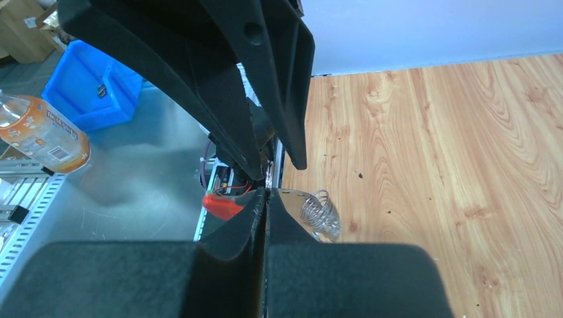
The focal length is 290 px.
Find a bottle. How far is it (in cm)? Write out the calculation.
Position in the image: (38, 130)
Opposite edges: (25, 153), (54, 109)
Apparent size = sqrt((54 - 25)^2 + (153 - 109)^2) = 53 px
Physical size: about 9.7 cm
Depth = focal length * physical size / apparent size = 290 * 9.7 / 53 = 53.1 cm
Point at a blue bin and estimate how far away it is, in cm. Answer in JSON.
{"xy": [87, 69], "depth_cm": 72.8}
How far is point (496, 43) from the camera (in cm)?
58.1
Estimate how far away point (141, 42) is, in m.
0.12
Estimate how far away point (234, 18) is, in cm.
10.9
